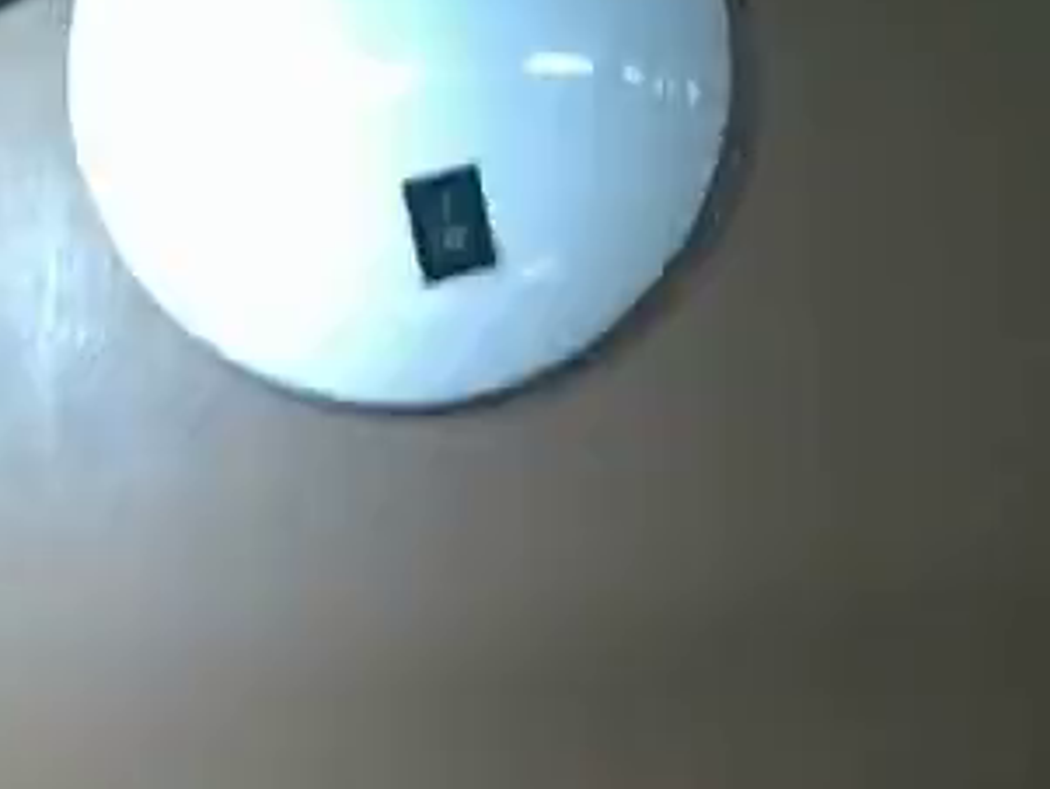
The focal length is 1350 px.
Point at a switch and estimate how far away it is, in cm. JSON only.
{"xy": [451, 225], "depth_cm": 28.6}
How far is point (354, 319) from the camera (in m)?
0.290
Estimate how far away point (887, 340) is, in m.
0.297
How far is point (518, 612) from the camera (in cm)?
30.2
